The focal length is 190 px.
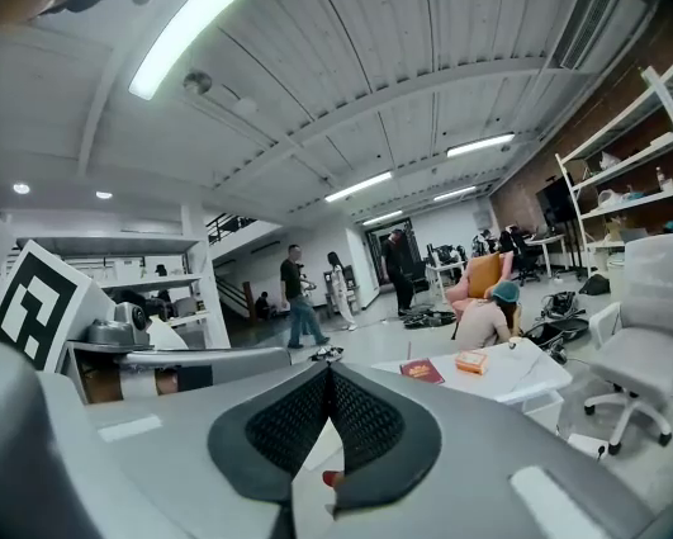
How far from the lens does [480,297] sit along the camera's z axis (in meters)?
1.82

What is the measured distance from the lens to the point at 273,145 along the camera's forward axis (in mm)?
2116

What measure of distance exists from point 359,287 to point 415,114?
394.8 centimetres

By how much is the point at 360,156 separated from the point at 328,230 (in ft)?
8.37

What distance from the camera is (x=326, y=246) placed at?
5.27 meters

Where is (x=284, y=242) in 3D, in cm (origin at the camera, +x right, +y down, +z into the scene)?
(-151.0, -77.4, 542.8)

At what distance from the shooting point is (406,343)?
234.4cm

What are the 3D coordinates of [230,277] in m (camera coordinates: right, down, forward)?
(-3.802, 0.279, 6.313)

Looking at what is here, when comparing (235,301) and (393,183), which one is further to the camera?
(235,301)

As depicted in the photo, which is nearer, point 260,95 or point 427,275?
point 260,95

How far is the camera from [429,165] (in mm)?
3216

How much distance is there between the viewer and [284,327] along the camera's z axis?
3.85 metres

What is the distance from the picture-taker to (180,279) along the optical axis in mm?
1548

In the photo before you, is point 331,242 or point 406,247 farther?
point 406,247

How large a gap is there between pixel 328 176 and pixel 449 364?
3290 mm

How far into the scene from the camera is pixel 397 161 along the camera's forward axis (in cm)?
322.0

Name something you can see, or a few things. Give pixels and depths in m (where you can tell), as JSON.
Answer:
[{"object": "table", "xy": [513, 381]}, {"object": "book", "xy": [422, 370], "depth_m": 0.884}]

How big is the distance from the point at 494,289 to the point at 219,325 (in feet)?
9.40
